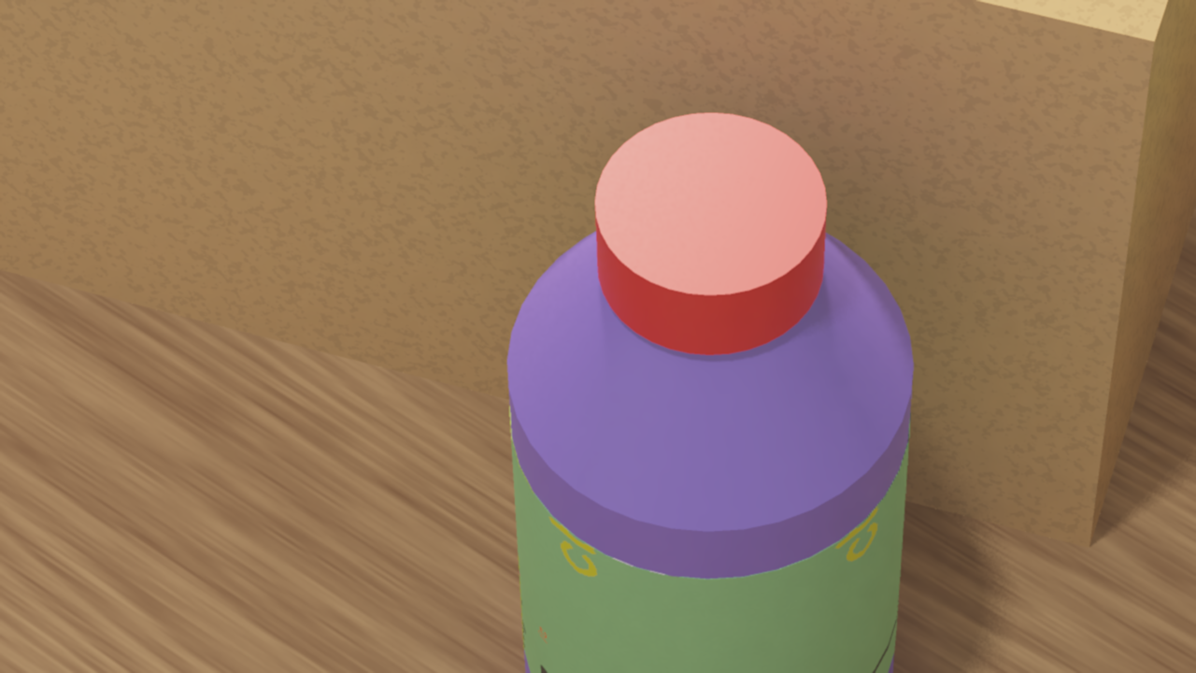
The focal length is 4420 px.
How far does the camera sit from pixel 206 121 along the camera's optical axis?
2.178ft

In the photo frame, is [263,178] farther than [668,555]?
Yes

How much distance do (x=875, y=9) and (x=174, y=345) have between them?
0.158 metres

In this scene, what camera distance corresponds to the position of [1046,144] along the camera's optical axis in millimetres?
606

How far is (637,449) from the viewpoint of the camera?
1.915ft

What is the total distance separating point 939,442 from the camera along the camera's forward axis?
669mm

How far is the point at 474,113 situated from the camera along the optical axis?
0.641m

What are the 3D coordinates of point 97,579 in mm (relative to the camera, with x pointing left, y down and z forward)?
(77, 37, 679)

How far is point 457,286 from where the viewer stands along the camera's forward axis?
0.677m

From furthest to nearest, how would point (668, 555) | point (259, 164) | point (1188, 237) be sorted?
point (1188, 237)
point (259, 164)
point (668, 555)

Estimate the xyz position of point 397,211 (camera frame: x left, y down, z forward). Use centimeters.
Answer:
(3.0, -1.9, 66.7)

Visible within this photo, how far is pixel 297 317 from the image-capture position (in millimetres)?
698

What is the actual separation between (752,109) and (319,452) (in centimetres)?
10.9

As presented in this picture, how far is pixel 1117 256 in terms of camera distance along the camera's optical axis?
0.620 meters

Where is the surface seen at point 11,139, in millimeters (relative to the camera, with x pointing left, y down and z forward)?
(91, -30, 684)

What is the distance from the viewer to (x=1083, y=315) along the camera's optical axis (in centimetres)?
63.3

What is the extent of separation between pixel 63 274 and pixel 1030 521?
0.160 m

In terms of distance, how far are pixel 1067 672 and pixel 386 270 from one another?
121mm

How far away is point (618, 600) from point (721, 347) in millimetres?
48

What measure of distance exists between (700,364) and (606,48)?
6.2 centimetres

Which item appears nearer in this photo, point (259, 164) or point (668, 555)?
point (668, 555)

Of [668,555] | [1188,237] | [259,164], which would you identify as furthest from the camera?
[1188,237]
